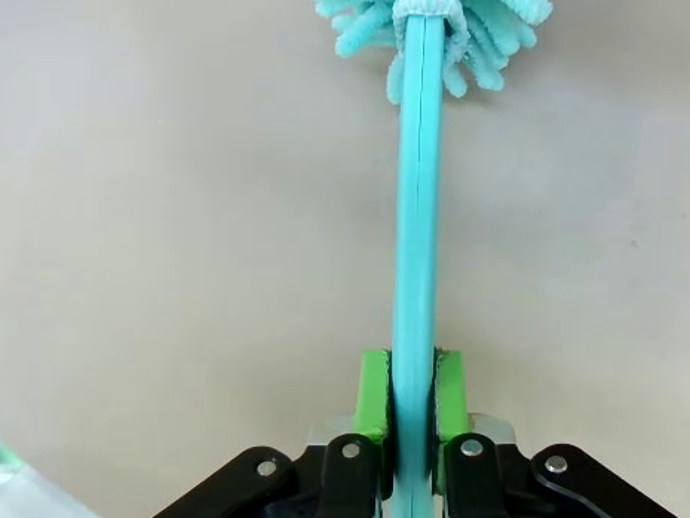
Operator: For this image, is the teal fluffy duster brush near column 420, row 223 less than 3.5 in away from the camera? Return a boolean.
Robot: false
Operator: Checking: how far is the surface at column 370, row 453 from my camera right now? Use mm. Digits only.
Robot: 107
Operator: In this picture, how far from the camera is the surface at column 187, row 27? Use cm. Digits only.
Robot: 24.5
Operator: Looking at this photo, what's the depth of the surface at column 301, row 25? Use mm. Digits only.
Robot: 231
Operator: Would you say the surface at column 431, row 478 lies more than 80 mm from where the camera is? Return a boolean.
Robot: true
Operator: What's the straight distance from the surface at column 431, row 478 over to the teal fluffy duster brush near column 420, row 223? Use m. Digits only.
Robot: 0.065
